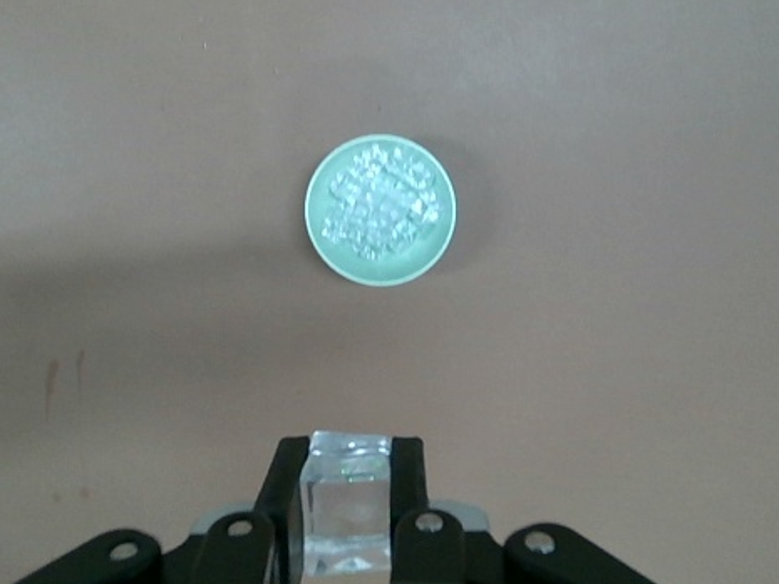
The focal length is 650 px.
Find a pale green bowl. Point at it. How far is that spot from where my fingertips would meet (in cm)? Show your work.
Where the fingertips would meet: pixel (349, 472), depth ≈ 16.4 cm
Pale green bowl: pixel (386, 271), depth ≈ 60.3 cm
Ahead = object depth − fingertip depth = 60.3 − 16.4 = 43.9 cm
Right of the fingertips ≈ 0.5 cm
Down from the fingertips ≈ -2.7 cm
Straight-line distance = √(ahead² + right² + down²) = √(43.9² + 0.5² + (-2.7)²) = 44.0 cm
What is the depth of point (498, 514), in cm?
67.6
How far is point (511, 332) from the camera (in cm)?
64.2
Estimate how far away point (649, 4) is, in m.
0.588
